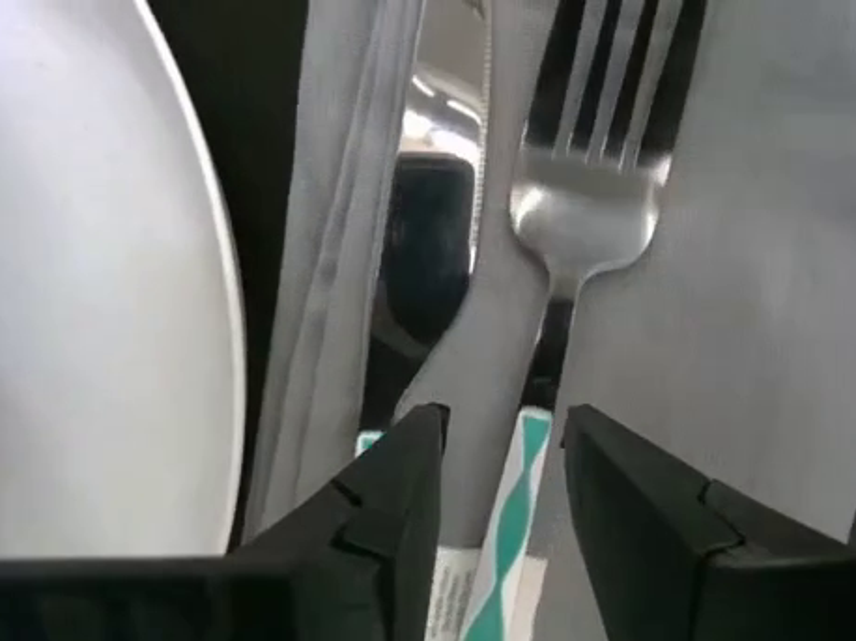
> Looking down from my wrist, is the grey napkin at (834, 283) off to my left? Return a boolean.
false
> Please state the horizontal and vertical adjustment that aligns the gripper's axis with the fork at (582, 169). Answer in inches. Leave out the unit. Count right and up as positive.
[+0.5, +1.8]
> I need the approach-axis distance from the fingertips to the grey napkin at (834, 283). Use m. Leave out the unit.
0.015
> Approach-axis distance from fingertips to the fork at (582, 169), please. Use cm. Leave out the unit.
2.7
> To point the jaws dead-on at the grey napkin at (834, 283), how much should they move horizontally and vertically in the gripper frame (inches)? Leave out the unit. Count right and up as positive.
[+2.4, +1.0]
